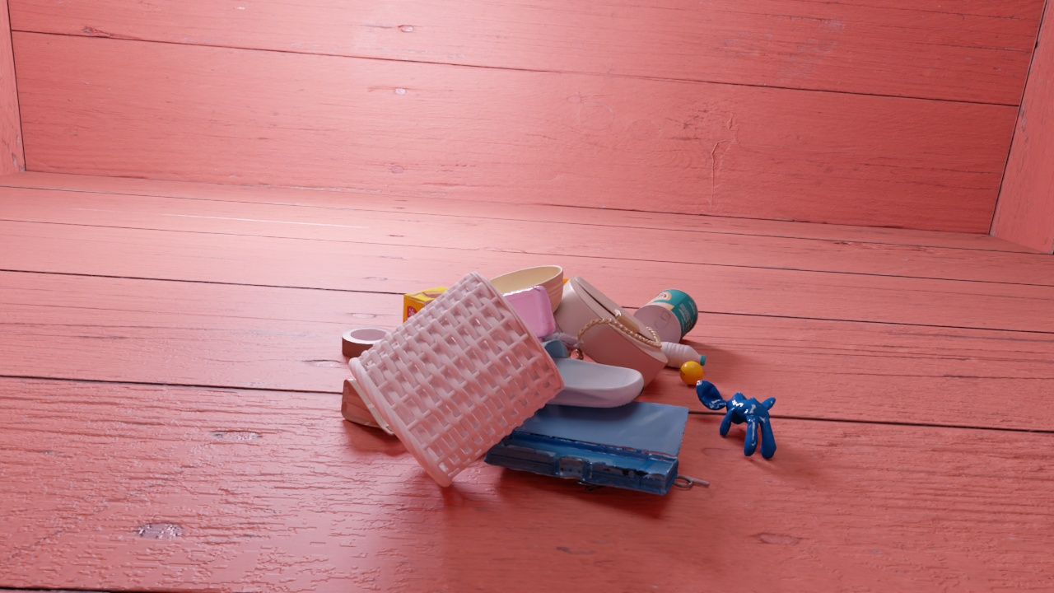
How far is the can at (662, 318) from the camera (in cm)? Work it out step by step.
Edge pixels: (653, 298), (689, 331)
Actual size across the line of sight ≈ 9.6 cm
Apparent size = √((689 − 653)² + (331 − 298)²) = 49 px
Focal length ≈ 760 px
Depth = focal length × actual size / apparent size = 760 × 9.6 / 49 = 148.9 cm
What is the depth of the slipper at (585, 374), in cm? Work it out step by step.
Edge pixels: (540, 344), (643, 387)
Actual size across the line of sight ≈ 15.4 cm
Apparent size = √((643 − 540)² + (387 − 344)²) = 112 px
Depth = focal length × actual size / apparent size = 760 × 15.4 / 112 = 104.5 cm
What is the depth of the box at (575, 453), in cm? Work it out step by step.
Edge pixels: (489, 449), (677, 476)
Actual size across the line of sight ≈ 24.5 cm
Apparent size = √((677 − 489)² + (476 − 449)²) = 190 px
Depth = focal length × actual size / apparent size = 760 × 24.5 / 190 = 98.0 cm
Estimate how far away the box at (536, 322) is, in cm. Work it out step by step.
Edge pixels: (512, 290), (568, 357)
Actual size across the line of sight ≈ 13.2 cm
Apparent size = √((568 − 512)² + (357 − 290)²) = 87 px
Depth = focal length × actual size / apparent size = 760 × 13.2 / 87 = 115.3 cm
